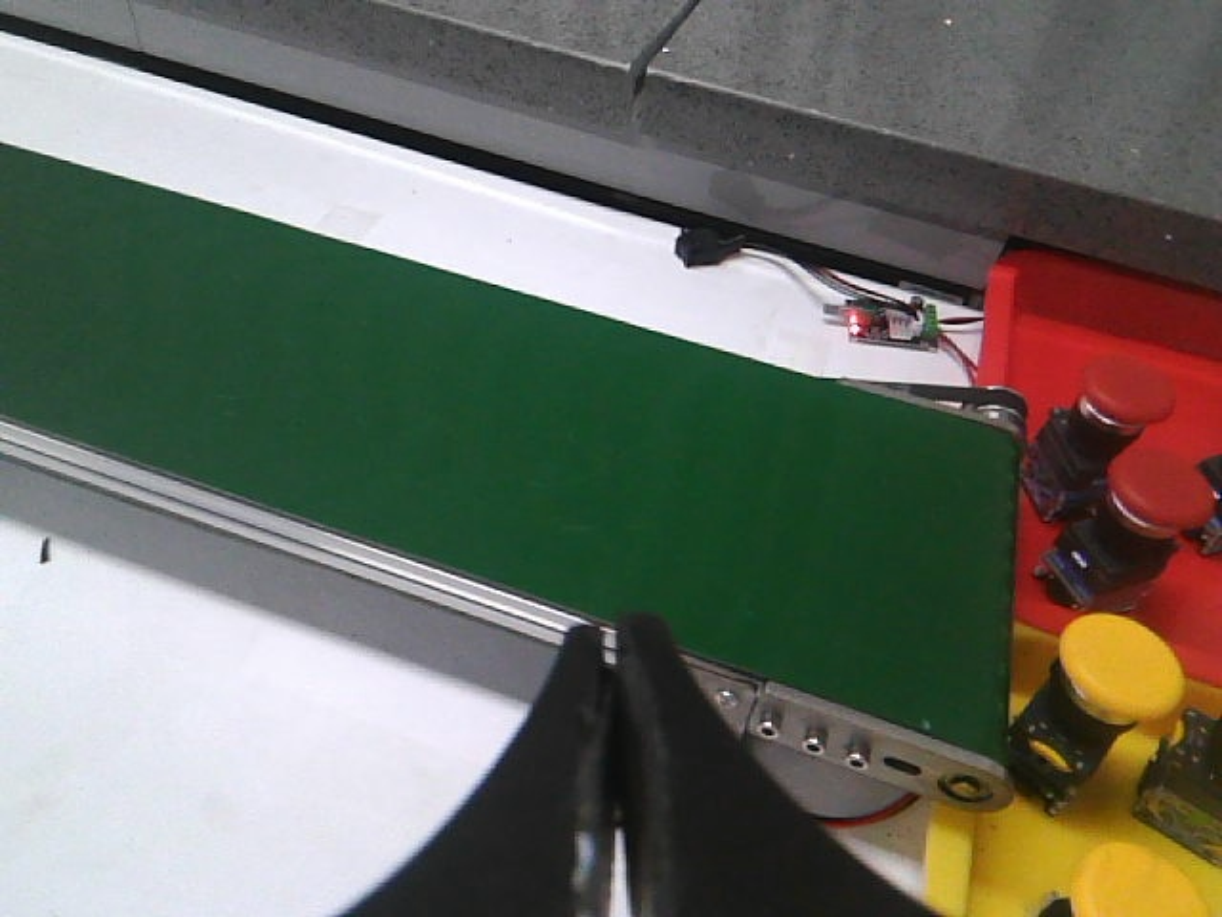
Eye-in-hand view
Is the yellow tray at (995, 864) supposed to come closer to the camera or go farther from the camera to get to the red tray at (1058, 310)?
farther

State which way the yellow button at (1121, 669) must move sideways for it to be horizontally centred in the photo.
left

Would the yellow tray at (995, 864) have to shift to the right or to the left to be centred horizontally in the shot?
left

i need to know: does the yellow button at (1121, 669) go farther from the camera or closer to the camera when it's moved to the red tray at (1058, 310)?
farther

To get to the yellow tray at (995, 864), what vertical direction in the photo does the large red button at (1127, 390) need to move in?
down

